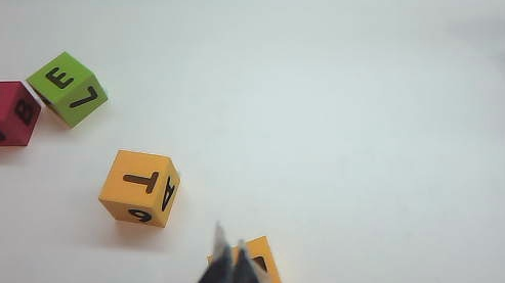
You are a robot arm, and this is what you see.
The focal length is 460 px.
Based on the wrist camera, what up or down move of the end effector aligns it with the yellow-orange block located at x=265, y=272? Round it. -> 24 cm down
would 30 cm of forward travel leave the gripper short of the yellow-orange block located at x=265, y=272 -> Nope
